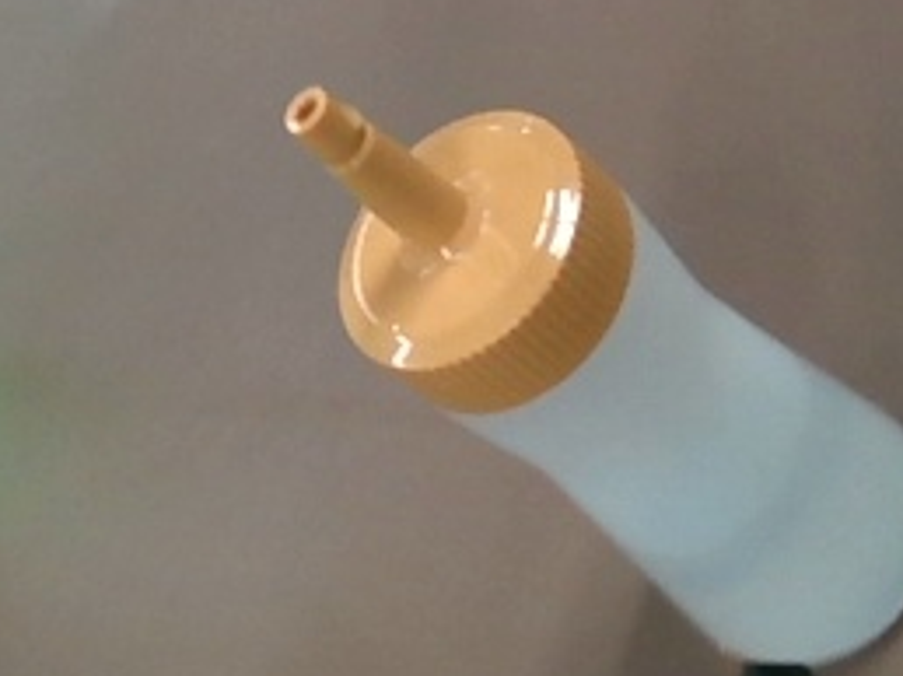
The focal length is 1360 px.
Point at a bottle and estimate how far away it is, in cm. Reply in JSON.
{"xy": [516, 292], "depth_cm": 22.3}
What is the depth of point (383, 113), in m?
0.540
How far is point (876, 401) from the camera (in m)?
0.352
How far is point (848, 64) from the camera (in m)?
0.418
